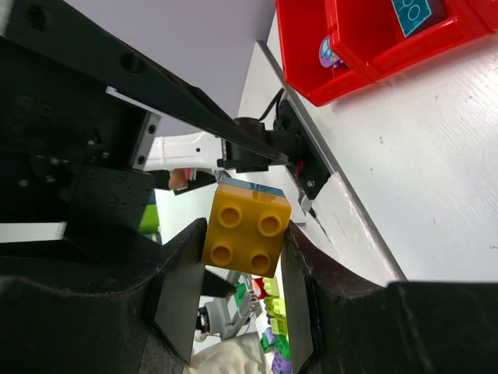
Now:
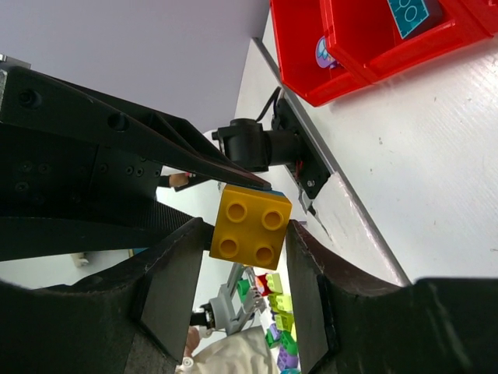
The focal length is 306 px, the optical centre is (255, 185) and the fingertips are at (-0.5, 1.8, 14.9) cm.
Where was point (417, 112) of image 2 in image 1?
[418, 111]
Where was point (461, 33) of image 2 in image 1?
[464, 29]
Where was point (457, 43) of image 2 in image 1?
[459, 39]
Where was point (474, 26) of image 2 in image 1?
[476, 22]
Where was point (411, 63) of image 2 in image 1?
[413, 61]
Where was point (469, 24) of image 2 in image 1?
[471, 20]
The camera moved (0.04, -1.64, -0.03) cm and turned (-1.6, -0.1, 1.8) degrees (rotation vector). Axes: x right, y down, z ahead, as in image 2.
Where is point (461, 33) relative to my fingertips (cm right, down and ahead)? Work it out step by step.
In image 1: (464, 29)
Lens distortion: small
Corrected for the turn = (464, 29) rotated by (1.6, 0.1, -1.8) degrees = (463, 11)
Shift in y = 11 - 33 = -22 px
Pixels from centre = 11 - 185 = -174 px
Depth = (focal length × move down - pixels from centre × move ahead) / shift = (306 × (-1.64) - (-174) × (-0.03)) / (-22) = (-501.84 - 5.22) / (-22) = -507.06 / (-22) = 23.0 cm
Right of the camera ≈ 15.8 cm
Down from the camera ≈ -11.5 cm
From the fingertips = (right, down, depth) - fingertips = (15.8, -11.5, 23.0) - (-0.5, 1.8, 14.9) = (16.3, -13.3, 8.1) cm
Between the fingers? no
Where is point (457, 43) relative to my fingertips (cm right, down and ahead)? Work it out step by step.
In image 1: (459, 39)
Lens distortion: small
Corrected for the turn = (459, 39) rotated by (1.6, 0.1, -1.8) degrees = (458, 22)
Shift in y = 22 - 43 = -21 px
Pixels from centre = 22 - 185 = -163 px
Depth = (focal length × move down - pixels from centre × move ahead) / shift = (306 × (-1.64) - (-163) × (-0.03)) / (-21) = (-501.84 - 4.89) / (-21) = -506.73 / (-21) = 24.1 cm
Right of the camera ≈ 16.2 cm
Down from the camera ≈ -11.3 cm
From the fingertips = (right, down, depth) - fingertips = (16.2, -11.3, 24.1) - (-0.5, 1.8, 14.9) = (16.7, -13.1, 9.2) cm
Between the fingers? no
